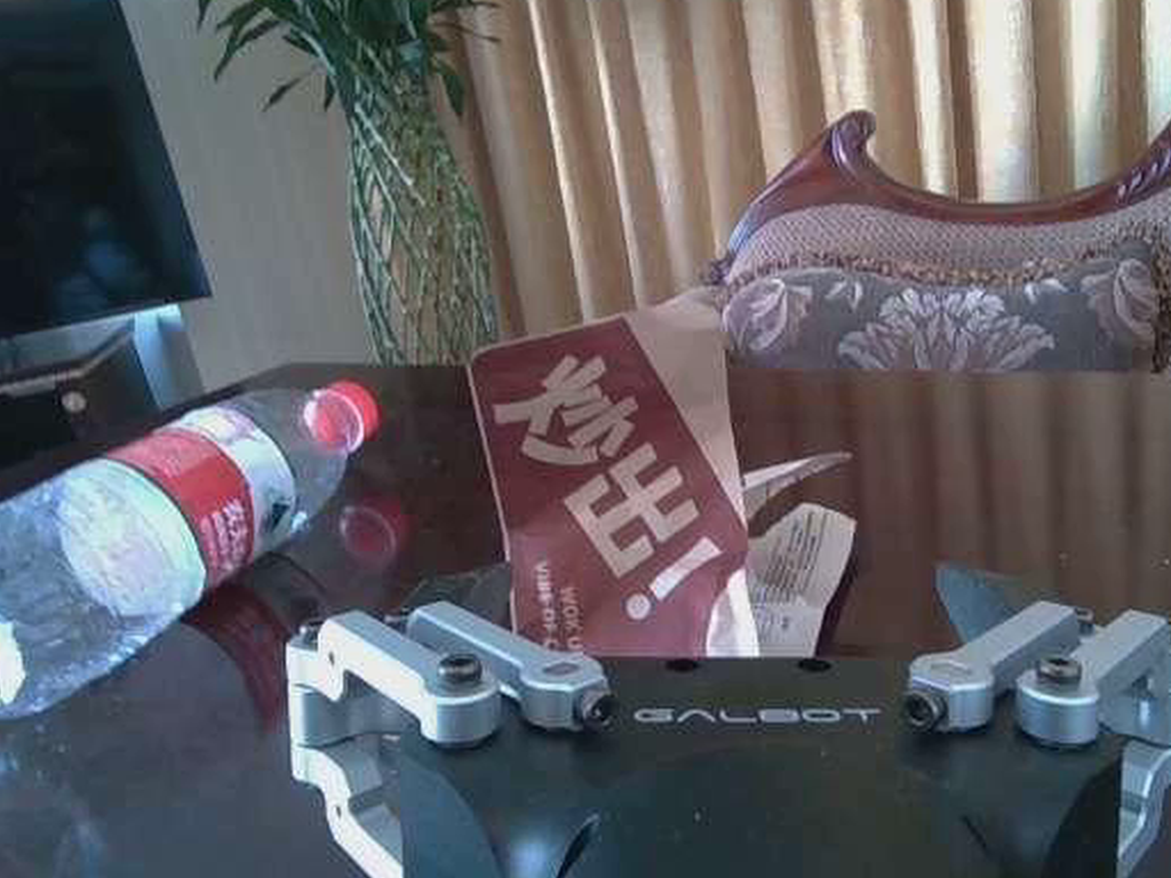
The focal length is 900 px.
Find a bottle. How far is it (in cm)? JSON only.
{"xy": [85, 563], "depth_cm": 28.8}
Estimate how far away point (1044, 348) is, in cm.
129.8
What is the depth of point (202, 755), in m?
0.25
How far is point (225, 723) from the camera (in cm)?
26.7
